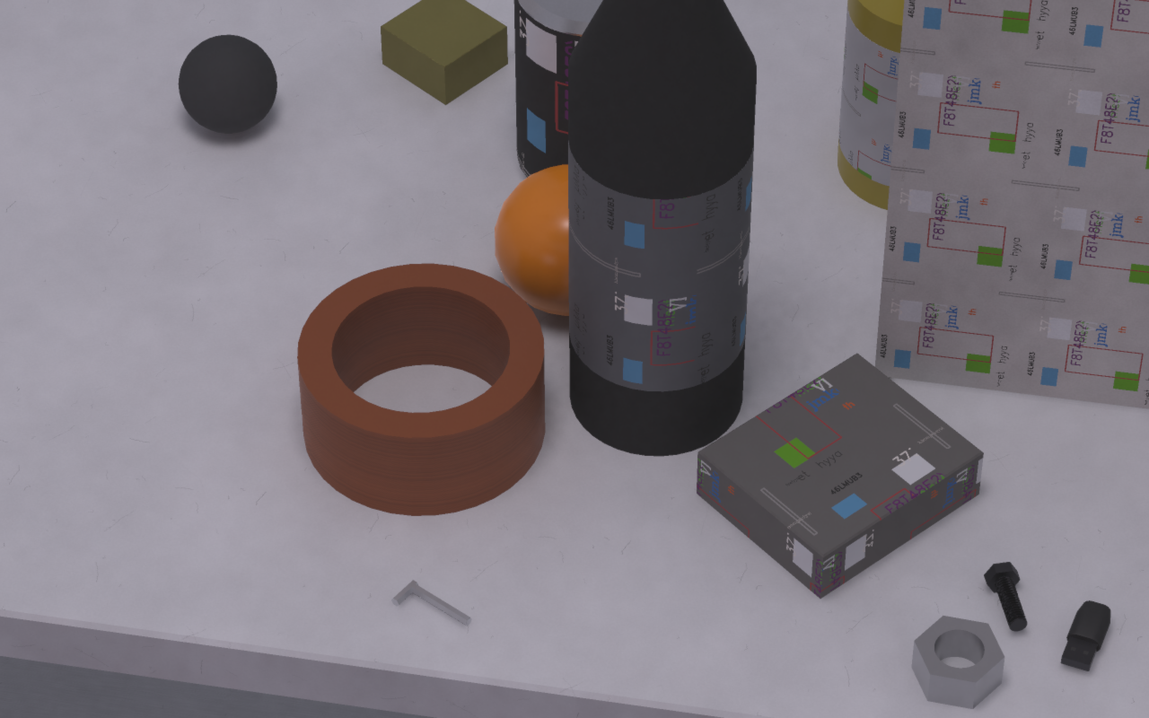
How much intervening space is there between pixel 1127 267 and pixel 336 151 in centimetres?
39.2

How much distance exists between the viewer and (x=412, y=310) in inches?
61.72

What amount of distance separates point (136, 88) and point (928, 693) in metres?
0.518

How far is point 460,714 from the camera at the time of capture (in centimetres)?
148.3

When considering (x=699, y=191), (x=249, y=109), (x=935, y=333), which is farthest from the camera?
(x=249, y=109)

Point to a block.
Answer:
(444, 47)

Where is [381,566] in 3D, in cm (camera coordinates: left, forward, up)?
(8.1, 150.8, -8.7)

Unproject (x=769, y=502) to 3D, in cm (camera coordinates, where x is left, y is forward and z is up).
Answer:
(-8.1, 149.7, -5.9)

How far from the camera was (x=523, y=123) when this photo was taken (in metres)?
1.651

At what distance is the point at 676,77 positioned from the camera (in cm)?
141.3

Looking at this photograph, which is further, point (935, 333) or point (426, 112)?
point (426, 112)

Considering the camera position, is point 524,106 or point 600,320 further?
point 524,106

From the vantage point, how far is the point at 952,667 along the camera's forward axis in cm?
144.7

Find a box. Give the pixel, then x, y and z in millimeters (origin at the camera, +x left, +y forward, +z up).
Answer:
(838,474), at (-111, 1508, -48)

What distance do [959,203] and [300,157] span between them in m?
0.344

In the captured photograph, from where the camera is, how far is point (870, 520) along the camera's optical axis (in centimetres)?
148.9

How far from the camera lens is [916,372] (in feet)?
5.183

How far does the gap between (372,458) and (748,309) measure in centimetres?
20.5

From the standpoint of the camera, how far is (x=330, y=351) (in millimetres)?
1530
